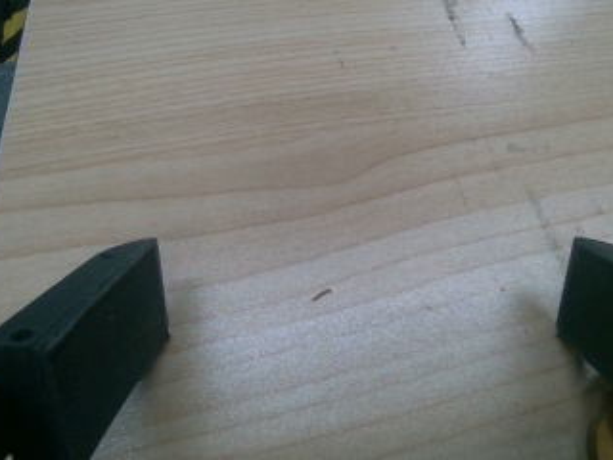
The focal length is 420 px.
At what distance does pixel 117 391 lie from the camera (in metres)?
0.071

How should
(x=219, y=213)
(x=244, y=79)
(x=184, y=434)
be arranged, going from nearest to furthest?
(x=184, y=434)
(x=219, y=213)
(x=244, y=79)

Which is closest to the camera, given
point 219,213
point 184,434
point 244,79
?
point 184,434

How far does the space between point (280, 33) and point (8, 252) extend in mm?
107

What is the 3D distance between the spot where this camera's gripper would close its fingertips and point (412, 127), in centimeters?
4.4

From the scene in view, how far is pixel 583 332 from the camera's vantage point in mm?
78

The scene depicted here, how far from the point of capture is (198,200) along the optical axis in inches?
4.54

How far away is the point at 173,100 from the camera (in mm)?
132

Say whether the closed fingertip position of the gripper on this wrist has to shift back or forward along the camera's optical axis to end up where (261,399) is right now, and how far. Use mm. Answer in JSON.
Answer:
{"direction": "back", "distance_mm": 21}

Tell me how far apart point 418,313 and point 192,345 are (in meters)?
0.054

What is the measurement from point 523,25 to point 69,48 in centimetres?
15.8

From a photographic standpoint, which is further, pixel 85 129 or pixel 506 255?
pixel 85 129

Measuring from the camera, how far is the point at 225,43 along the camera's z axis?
0.143 metres

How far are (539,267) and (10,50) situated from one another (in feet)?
4.511

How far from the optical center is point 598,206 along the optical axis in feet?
0.361

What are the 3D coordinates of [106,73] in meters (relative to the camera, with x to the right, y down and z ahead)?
(-0.066, -0.051, 0.138)

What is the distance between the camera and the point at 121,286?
7.2 centimetres

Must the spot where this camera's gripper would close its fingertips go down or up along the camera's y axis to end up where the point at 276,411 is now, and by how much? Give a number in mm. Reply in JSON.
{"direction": "down", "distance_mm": 32}

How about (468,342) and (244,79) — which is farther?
(244,79)

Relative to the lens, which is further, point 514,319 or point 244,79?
point 244,79

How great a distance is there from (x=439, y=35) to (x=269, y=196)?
85 millimetres

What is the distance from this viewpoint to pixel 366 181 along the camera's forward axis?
11.6 centimetres

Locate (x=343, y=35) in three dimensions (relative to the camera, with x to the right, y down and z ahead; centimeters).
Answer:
(1.3, -6.7, 14.3)

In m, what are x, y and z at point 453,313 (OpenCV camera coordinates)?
(0.035, 0.020, 0.099)

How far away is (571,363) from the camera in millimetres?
92

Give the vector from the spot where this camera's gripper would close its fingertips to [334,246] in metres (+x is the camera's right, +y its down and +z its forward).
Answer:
(-0.006, -0.003, -0.006)

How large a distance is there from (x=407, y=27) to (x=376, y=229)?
8.0cm
